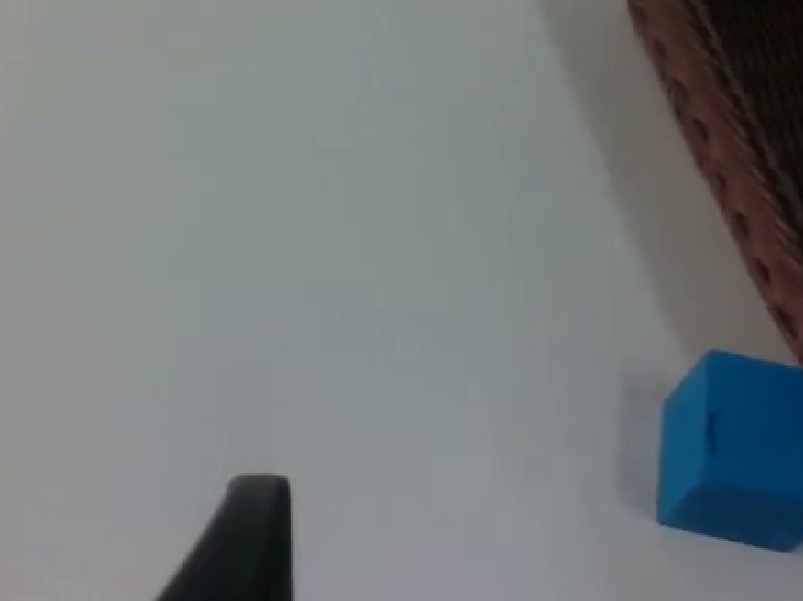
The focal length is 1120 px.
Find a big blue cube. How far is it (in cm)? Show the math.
Position in the image: (752, 448)
Edge pixels: (737, 541), (772, 363)
Apparent size = √((772 - 737)² + (541 - 363)²) = 181 px
Actual size ≈ 6.6 cm
Distance = focal length × actual size / apparent size = 1120 × 6.6 / 181 = 40.8 cm
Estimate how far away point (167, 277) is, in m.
0.458
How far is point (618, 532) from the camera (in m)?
0.414
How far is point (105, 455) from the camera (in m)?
0.416
